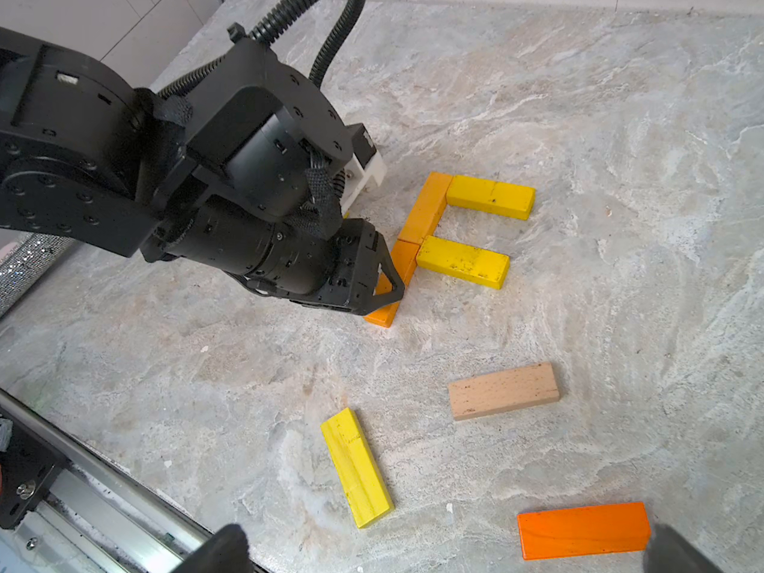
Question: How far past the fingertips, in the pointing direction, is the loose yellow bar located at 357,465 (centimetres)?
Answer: Around 18.4cm forward.

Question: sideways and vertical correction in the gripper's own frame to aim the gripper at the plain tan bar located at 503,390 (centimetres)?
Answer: The in-plane displacement from the gripper axis to the plain tan bar located at 503,390 amounts to 5.1cm right and 11.9cm down.

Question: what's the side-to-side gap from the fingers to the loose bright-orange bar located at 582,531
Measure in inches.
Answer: For the loose bright-orange bar located at 582,531: 4.0in right.

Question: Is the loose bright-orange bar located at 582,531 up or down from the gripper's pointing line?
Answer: In the gripper frame, pointing straight at the loose bright-orange bar located at 582,531 requires the gripper to move down.

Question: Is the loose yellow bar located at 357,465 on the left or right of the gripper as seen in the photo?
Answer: Hmm, left.

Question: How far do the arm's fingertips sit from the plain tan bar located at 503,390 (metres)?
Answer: Approximately 0.251m.

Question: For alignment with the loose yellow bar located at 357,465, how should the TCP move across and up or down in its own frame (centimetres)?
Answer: Aligning the claw with the loose yellow bar located at 357,465 in the gripper frame takes 7.1cm left and 16.8cm down.

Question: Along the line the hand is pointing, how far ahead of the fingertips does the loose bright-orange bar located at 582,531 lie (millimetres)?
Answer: Approximately 131mm.

